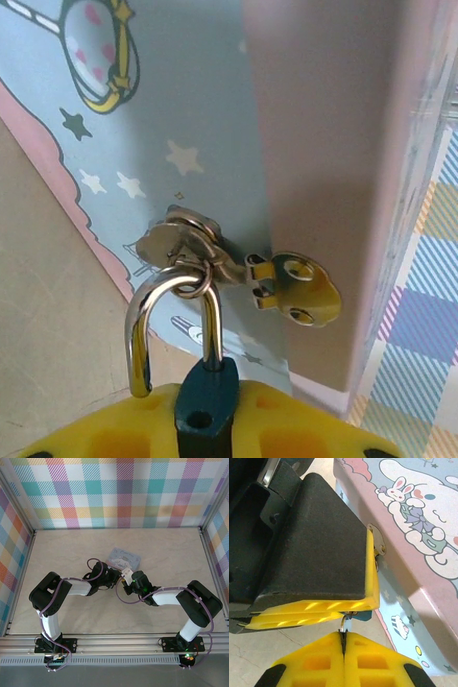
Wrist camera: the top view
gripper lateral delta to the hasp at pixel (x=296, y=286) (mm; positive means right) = 14
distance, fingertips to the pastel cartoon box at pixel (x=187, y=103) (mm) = 69
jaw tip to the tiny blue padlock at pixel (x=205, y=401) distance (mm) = 19
